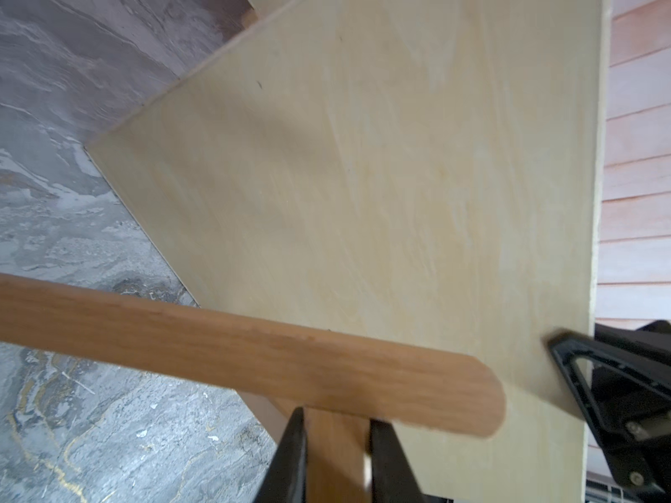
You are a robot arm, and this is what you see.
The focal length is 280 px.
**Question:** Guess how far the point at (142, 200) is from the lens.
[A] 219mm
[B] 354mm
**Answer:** [A]

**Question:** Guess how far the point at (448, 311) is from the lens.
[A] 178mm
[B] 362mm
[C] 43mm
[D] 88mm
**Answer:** [A]

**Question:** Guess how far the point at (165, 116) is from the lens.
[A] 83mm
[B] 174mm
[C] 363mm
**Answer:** [B]

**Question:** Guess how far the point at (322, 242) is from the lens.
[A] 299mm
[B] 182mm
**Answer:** [B]

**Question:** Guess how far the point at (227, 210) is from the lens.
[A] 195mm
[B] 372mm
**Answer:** [A]

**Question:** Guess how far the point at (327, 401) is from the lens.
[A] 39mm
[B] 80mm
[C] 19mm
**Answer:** [B]

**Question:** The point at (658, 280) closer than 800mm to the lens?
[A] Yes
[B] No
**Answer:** [A]

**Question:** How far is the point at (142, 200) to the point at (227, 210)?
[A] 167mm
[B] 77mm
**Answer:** [B]

